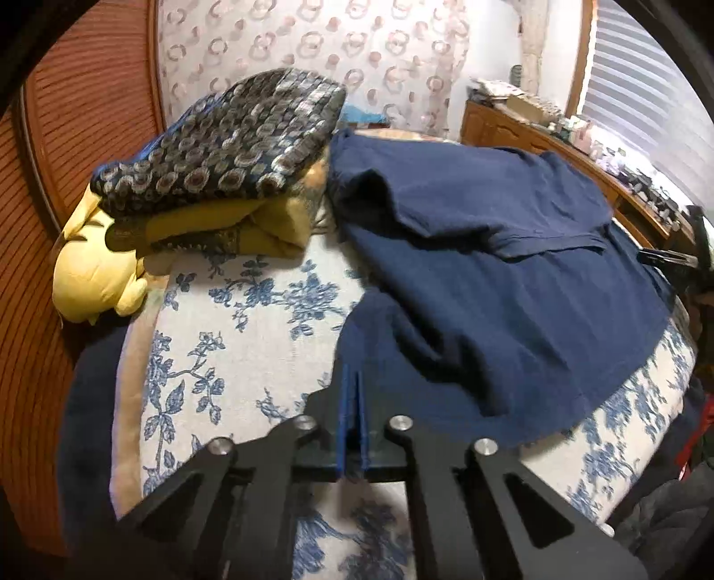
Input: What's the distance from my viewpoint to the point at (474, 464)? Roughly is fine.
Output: 2 inches
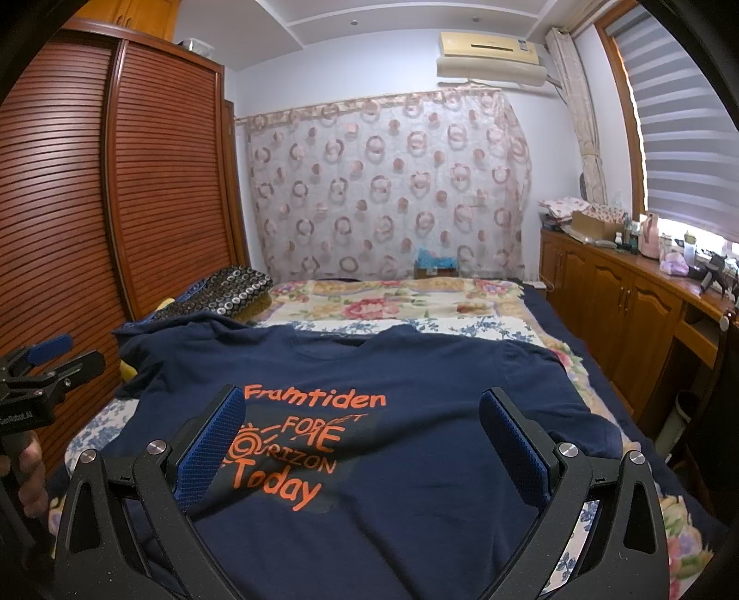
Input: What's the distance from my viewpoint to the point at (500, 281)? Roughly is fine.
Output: 57 inches
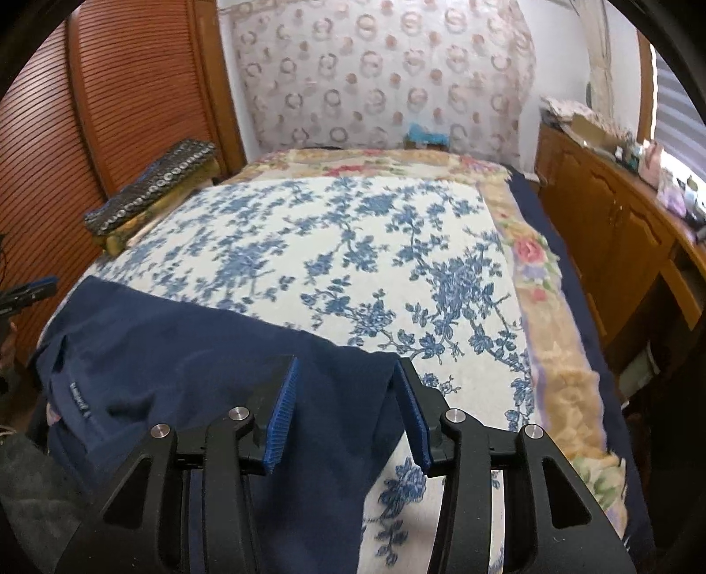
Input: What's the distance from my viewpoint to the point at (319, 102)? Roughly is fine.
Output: 68 inches
